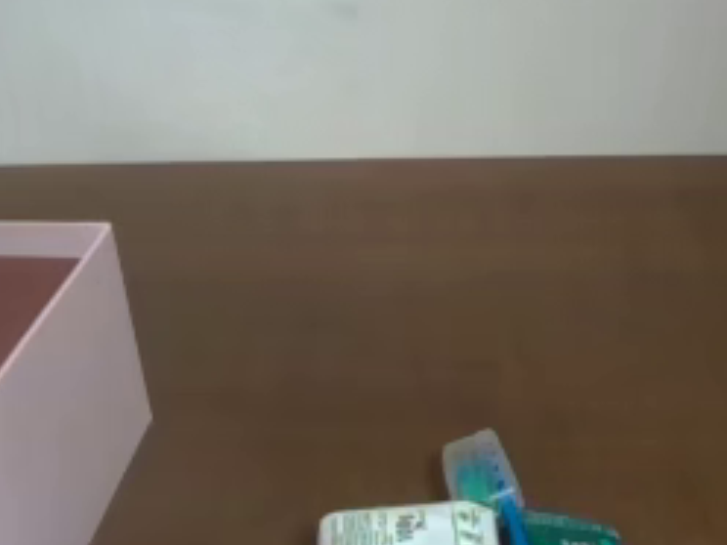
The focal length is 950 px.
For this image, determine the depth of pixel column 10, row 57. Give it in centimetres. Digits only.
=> 62.6
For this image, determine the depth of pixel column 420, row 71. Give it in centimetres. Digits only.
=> 60.5
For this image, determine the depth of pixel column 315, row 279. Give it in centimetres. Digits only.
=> 49.9
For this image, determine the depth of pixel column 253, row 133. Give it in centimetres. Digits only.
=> 63.8
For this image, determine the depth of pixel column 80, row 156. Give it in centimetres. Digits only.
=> 65.8
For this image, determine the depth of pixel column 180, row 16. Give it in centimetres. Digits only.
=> 60.0
